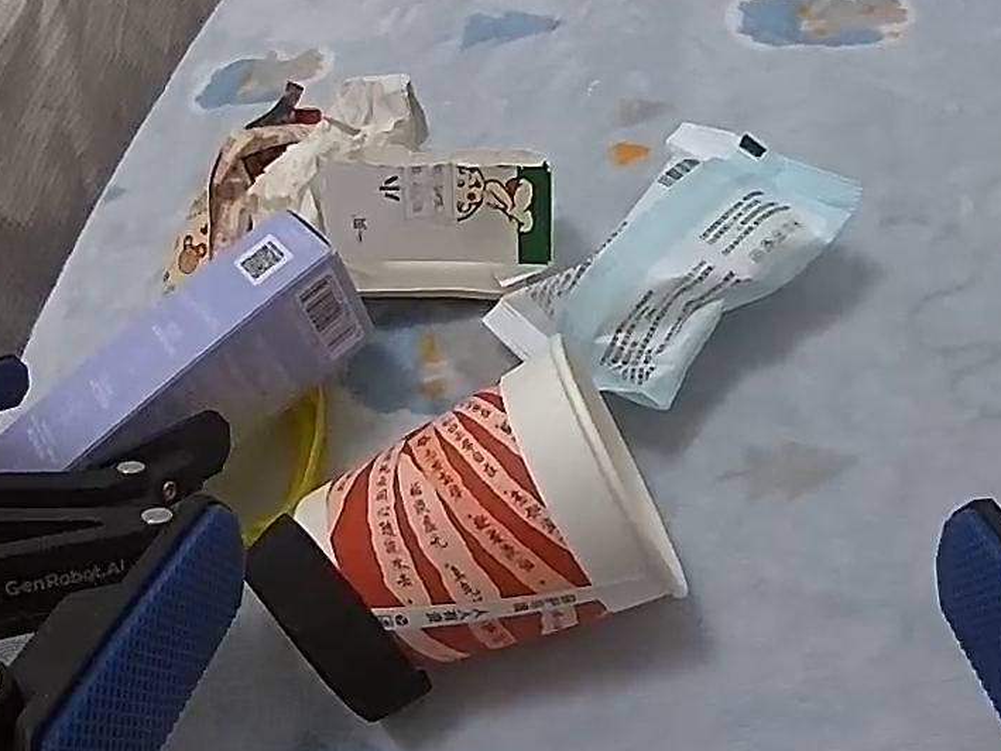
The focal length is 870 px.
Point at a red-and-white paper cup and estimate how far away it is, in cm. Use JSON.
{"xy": [501, 524], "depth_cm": 18.1}
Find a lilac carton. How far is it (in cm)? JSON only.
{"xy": [266, 319], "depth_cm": 23.4}
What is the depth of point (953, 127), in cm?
32.1
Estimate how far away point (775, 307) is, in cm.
27.9
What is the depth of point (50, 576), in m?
0.142
